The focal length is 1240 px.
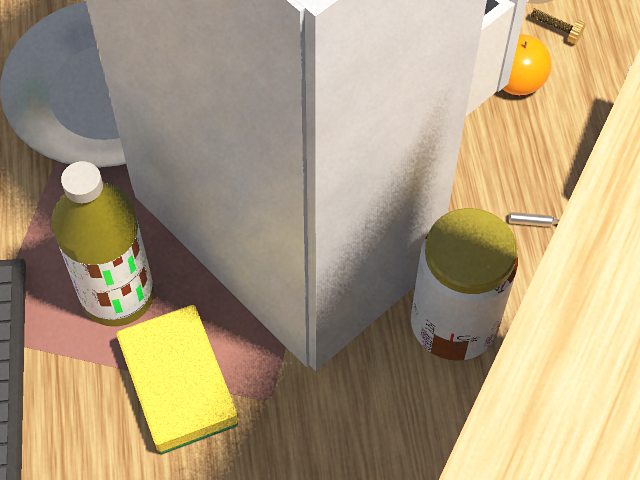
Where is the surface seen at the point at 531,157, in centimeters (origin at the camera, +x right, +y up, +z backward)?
(20.5, 8.0, -120.0)

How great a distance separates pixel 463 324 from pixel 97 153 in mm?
398

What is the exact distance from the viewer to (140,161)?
3.567 ft

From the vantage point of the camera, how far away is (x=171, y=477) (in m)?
1.04

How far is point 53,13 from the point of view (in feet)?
4.11

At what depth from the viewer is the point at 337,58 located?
2.351 feet

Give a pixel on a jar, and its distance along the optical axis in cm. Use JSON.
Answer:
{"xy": [463, 283], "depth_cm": 97.3}

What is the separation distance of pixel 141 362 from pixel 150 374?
1.4 centimetres

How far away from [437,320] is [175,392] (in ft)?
0.75

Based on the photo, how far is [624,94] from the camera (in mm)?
501

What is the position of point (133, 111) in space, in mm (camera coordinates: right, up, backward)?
(-152, 105, -1011)

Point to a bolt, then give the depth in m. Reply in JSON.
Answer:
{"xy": [561, 25], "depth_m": 1.259}

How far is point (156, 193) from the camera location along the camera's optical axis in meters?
1.11

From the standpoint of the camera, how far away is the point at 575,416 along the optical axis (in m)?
0.43

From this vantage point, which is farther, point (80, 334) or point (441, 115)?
point (80, 334)

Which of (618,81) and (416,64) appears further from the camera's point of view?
(618,81)

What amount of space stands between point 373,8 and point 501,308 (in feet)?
1.28

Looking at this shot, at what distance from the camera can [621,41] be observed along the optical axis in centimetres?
126.8

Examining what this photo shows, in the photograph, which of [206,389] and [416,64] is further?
[206,389]
